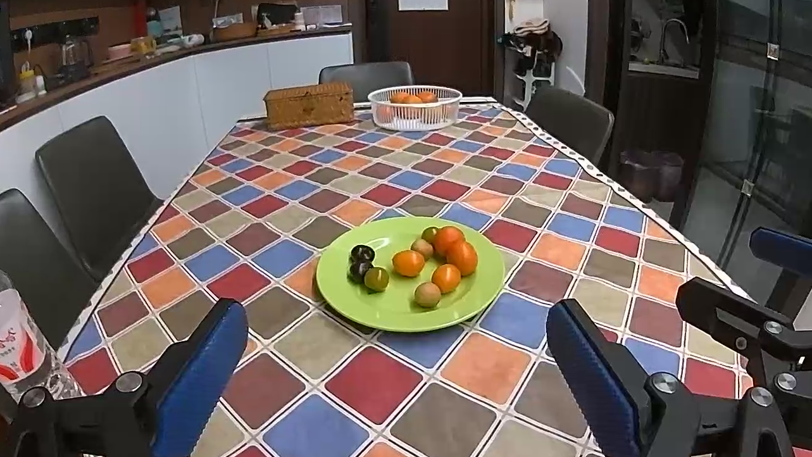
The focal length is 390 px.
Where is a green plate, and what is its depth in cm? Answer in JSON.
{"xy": [388, 309], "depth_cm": 40.8}
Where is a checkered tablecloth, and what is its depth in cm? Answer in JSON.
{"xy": [402, 429], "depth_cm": 27.8}
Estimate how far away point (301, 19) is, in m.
2.066
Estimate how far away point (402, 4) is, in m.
2.346
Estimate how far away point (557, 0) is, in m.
2.055
